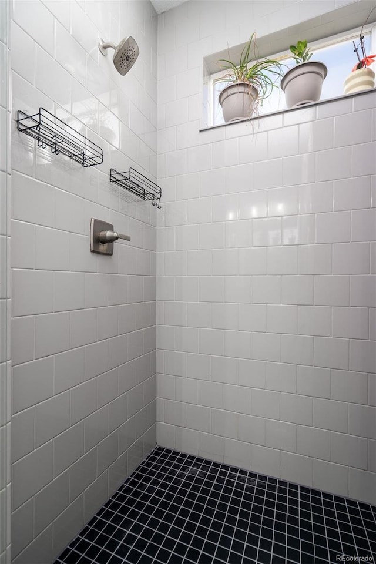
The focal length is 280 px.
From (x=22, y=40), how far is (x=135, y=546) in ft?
5.46

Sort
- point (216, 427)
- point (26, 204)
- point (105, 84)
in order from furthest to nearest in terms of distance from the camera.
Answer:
point (216, 427) → point (105, 84) → point (26, 204)

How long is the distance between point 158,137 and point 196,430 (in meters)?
1.63

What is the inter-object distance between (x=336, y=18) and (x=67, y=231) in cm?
159

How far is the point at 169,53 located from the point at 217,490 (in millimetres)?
2256

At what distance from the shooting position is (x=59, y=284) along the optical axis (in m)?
0.95

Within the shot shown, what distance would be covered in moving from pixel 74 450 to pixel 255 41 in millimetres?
2030

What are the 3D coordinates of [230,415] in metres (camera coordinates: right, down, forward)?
(0.22, 0.68, 1.42)

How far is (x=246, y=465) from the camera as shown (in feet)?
4.53

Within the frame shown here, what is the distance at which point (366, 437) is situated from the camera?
1.19 metres

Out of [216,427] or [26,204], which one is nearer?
[26,204]

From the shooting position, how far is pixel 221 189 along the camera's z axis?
1.44 meters

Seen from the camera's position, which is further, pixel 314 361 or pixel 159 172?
pixel 159 172

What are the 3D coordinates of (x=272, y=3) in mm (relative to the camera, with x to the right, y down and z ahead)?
(418, -1373, 1372)

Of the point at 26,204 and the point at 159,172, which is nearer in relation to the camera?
the point at 26,204

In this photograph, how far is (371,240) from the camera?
1.18 meters

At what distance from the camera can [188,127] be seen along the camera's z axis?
1.52m

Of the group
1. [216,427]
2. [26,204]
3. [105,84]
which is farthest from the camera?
[216,427]

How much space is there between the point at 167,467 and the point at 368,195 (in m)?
1.58

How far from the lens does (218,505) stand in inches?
45.3

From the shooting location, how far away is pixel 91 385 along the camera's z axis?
43.4 inches

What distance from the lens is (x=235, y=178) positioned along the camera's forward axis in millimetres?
1408

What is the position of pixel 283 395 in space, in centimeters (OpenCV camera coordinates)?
(45, 54, 132)
